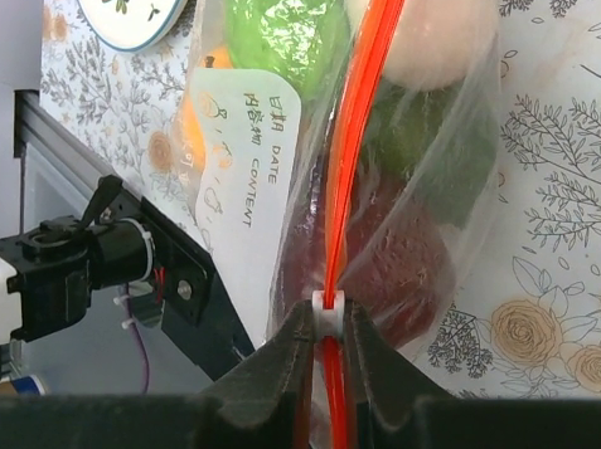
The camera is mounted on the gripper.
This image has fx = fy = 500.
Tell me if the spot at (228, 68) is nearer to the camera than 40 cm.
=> yes
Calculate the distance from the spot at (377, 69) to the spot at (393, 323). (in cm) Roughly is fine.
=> 9 cm
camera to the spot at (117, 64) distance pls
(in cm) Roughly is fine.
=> 51 cm
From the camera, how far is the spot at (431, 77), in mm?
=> 156 mm
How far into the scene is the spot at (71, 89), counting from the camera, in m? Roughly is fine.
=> 0.58 m
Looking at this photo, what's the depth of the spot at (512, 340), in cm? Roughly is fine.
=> 28 cm
